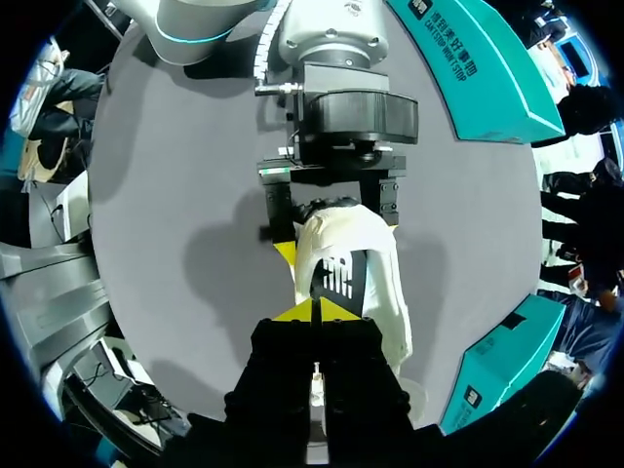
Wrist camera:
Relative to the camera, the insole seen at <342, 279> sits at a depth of 19.6 cm.
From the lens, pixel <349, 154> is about 15.5 cm away.
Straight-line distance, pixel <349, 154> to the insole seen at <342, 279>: 11.6 cm.
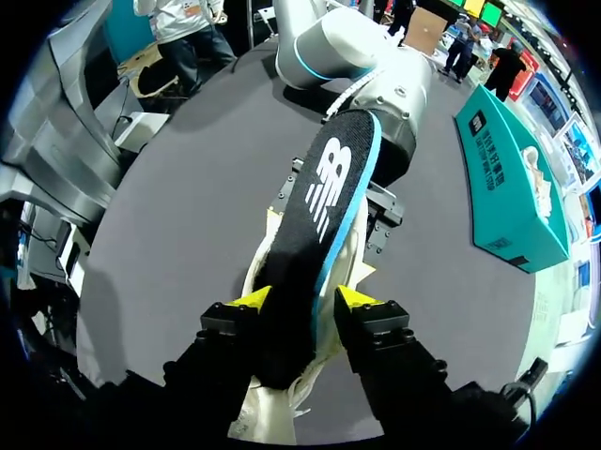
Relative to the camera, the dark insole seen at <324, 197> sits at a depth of 10.8 cm.
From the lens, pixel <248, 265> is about 21.8 cm away.
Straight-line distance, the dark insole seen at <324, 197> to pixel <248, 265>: 15.0 cm.
